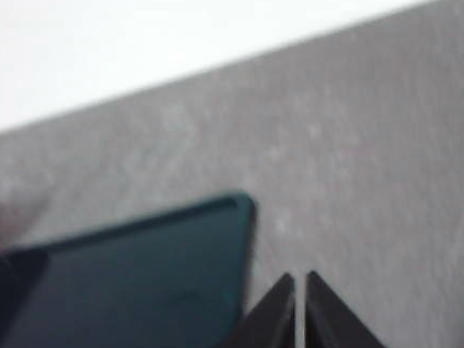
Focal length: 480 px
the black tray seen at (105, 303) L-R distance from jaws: 140 mm to the left
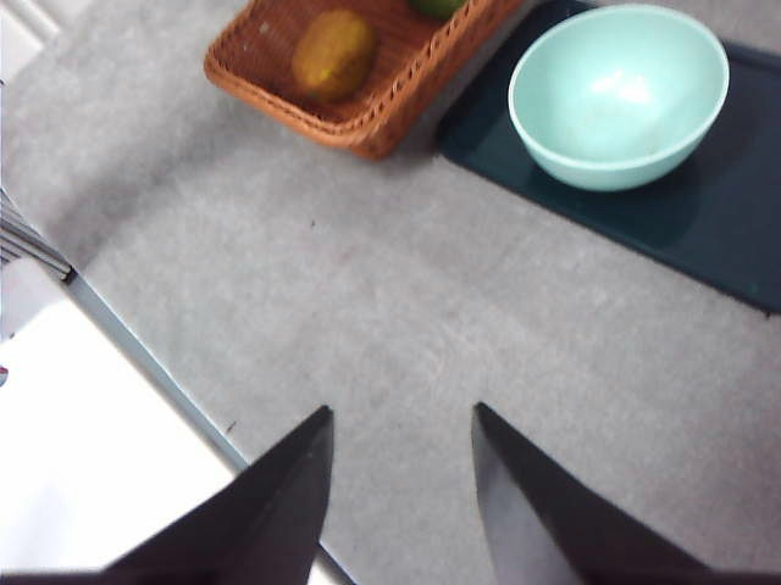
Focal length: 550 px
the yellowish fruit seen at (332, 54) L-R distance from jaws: 50 mm to the left
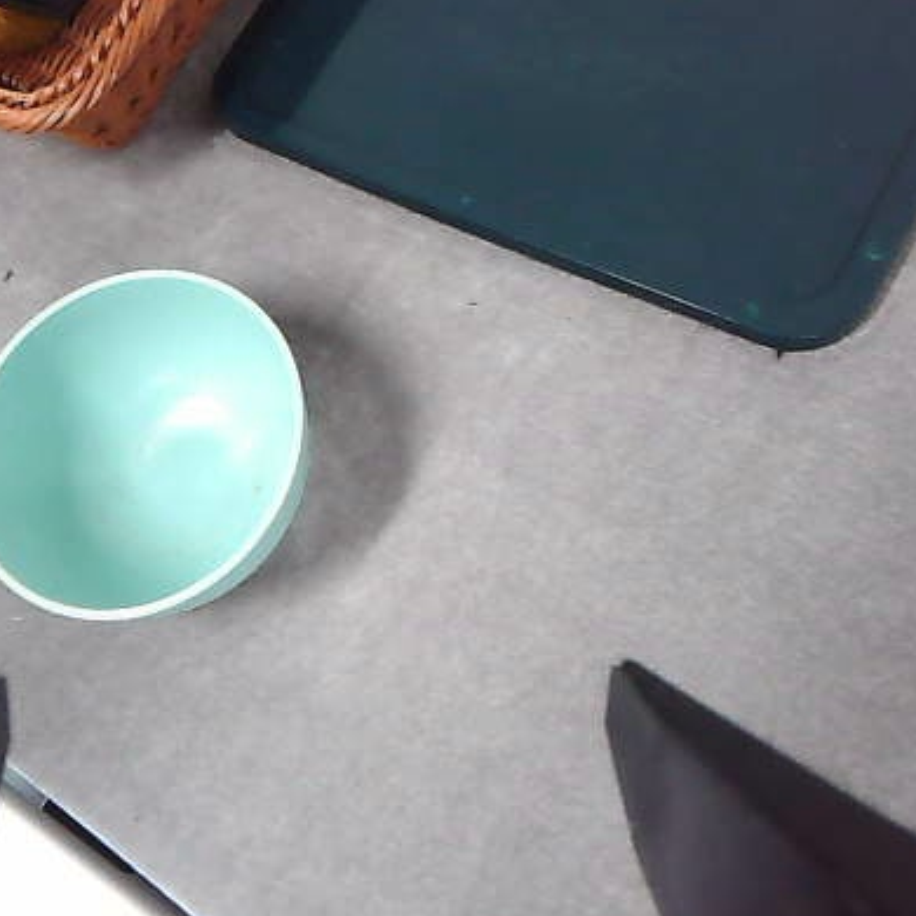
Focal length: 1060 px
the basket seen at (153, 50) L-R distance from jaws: 61 mm to the left
